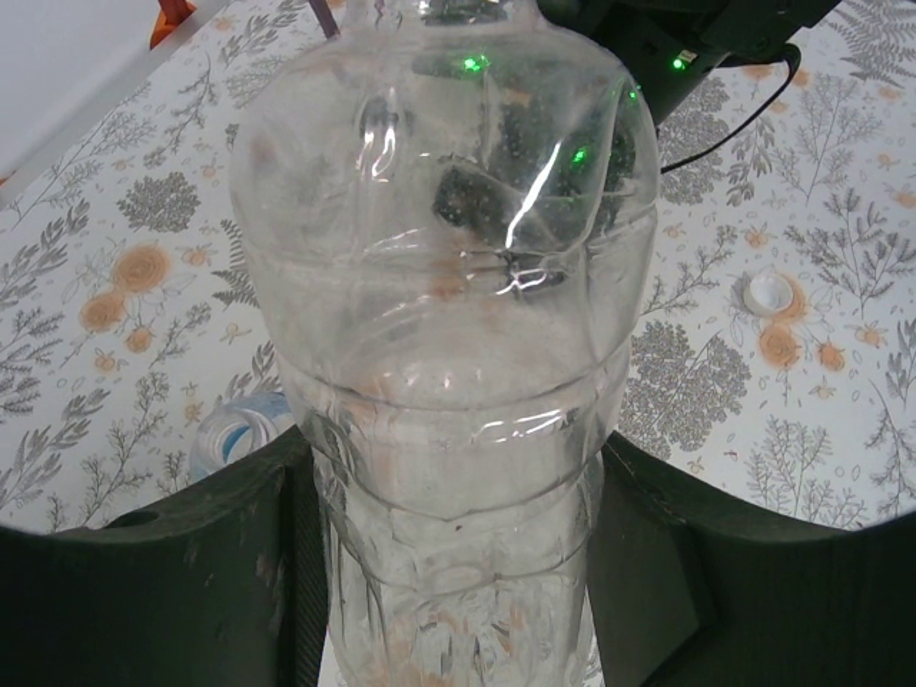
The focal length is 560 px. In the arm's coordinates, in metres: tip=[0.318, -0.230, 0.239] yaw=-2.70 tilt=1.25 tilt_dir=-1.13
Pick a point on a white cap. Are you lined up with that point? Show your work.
White cap: pixel (767, 296)
Spot straight below the gripper: (458, 507)
Gap right in the picture ≈ 0.233 m
Gap up in the picture ≈ 0.155 m
Picture right, in the arm's axes = (cos(yaw), sin(yaw)) = (cos(-2.70), sin(-2.70)) = (-0.904, -0.427)
Picture up, in the arm's axes = (-sin(yaw), cos(yaw)) = (0.427, -0.904)
Move = gap right * picture right + gap up * picture up = 0.233 * (-0.904, -0.427) + 0.155 * (0.427, -0.904) = (-0.144, -0.240) m
Goal = tip + move = (0.318, -0.230) + (-0.144, -0.240) = (0.174, -0.470) m
Distance to move = sqrt((-0.144)^2 + (-0.240)^2) = 0.280 m
Lined up (within 0.02 m)? 0.280 >= 0.02, so no
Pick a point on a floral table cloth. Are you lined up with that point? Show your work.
Floral table cloth: pixel (132, 328)
Spot straight below the gripper: (458, 507)
Gap right in the picture ≈ -0.237 m
Gap up in the picture ≈ 0.121 m
Picture right, in the arm's axes = (cos(yaw), sin(yaw)) = (cos(-2.70), sin(-2.70)) = (-0.904, -0.427)
Picture up, in the arm's axes = (-sin(yaw), cos(yaw)) = (0.427, -0.904)
Move = gap right * picture right + gap up * picture up = -0.237 * (-0.904, -0.427) + 0.121 * (0.427, -0.904) = (0.266, -0.008) m
Goal = tip + move = (0.318, -0.230) + (0.266, -0.008) = (0.584, -0.238) m
Distance to move = sqrt(0.266^2 + (-0.008)^2) = 0.266 m
Lined up (within 0.02 m)? 0.266 >= 0.02, so no
